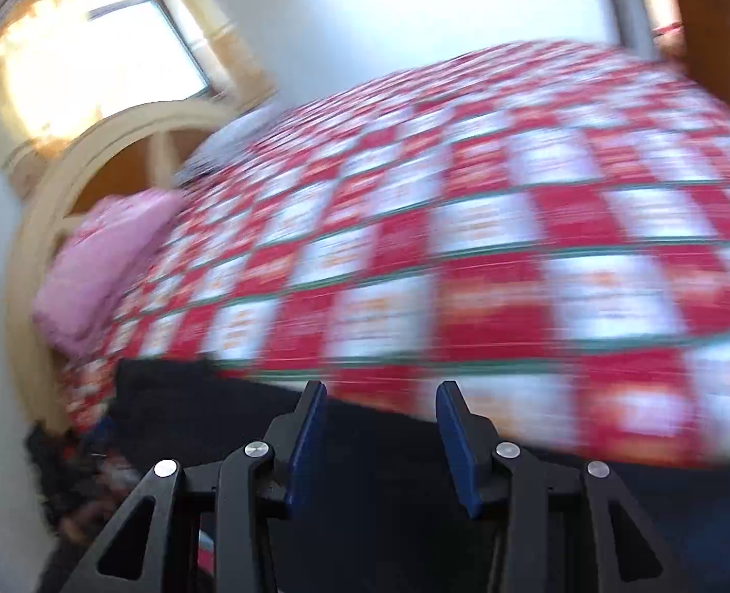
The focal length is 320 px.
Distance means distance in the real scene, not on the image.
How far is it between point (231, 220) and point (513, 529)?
65.5 cm

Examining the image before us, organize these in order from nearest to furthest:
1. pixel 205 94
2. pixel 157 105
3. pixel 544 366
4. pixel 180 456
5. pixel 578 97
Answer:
pixel 544 366
pixel 180 456
pixel 578 97
pixel 157 105
pixel 205 94

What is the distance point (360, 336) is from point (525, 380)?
0.448 ft

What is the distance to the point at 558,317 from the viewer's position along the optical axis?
7.52 inches

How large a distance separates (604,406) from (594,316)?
0.066m

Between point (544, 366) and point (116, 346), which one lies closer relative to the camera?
point (544, 366)

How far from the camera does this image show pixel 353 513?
15.9 centimetres

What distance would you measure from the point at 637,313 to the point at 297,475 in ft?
0.758

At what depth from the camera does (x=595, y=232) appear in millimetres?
220

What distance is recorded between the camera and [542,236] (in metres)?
0.242

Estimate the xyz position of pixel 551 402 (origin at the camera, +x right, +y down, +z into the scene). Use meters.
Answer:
(0.112, 0.063, 0.159)

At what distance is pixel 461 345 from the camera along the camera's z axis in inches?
8.38

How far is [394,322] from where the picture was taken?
0.255 meters

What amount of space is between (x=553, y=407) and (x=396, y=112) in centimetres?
69.4

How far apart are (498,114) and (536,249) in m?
0.333

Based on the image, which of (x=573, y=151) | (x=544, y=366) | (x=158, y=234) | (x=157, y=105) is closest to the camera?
(x=544, y=366)

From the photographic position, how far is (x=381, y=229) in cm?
35.3

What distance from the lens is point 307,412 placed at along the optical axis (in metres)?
0.095

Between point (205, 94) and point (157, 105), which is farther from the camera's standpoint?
point (205, 94)

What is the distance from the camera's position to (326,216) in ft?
1.406

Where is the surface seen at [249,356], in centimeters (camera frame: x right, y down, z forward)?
(-11.7, 6.0, 30.1)

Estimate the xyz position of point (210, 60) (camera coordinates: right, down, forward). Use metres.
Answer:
(-0.920, -1.391, 1.303)

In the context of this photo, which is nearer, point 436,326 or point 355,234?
point 436,326
